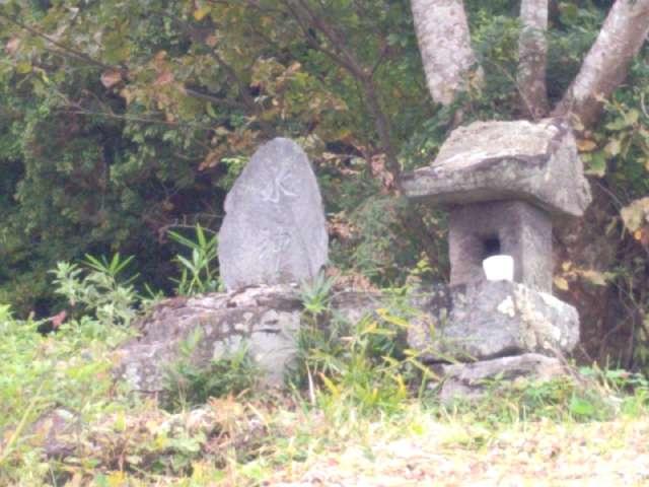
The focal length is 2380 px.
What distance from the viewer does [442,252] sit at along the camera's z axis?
14534 millimetres

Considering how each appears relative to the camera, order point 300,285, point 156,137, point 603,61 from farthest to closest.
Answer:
point 156,137, point 603,61, point 300,285

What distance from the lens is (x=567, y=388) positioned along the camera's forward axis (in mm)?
10103

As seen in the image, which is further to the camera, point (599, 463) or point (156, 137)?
point (156, 137)

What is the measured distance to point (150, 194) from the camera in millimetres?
22808

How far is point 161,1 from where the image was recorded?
1684cm

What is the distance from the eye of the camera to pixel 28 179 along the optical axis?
22.7 m

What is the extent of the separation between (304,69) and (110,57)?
225 cm

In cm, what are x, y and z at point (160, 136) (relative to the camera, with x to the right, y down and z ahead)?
(-145, -95, 2104)

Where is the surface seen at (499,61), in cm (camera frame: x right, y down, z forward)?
(107, -111, 1456)

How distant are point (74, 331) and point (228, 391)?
3.03 metres

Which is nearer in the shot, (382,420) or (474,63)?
(382,420)

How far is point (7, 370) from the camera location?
983cm

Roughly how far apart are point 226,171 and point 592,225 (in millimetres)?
7599

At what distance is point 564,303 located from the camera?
11.4 m

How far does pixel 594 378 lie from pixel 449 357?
66 centimetres

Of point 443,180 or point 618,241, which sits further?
point 618,241

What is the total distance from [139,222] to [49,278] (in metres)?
1.05

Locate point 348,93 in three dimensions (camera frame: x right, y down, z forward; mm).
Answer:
(168, -1053, 16767)

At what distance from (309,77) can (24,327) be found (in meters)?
3.84

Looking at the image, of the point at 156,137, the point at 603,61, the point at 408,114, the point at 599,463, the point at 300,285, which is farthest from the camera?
the point at 156,137

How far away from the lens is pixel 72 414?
30.0 ft

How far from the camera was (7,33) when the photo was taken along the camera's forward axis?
1571cm
